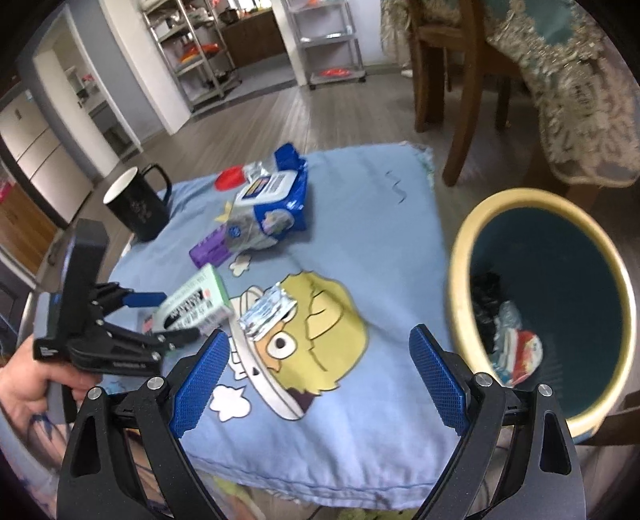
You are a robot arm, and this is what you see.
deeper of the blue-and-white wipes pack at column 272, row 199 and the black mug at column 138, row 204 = The black mug.
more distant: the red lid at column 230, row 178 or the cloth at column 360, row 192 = The red lid.
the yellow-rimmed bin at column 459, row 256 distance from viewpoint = 18.3 cm.
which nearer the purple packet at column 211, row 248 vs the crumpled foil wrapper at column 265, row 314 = The crumpled foil wrapper.
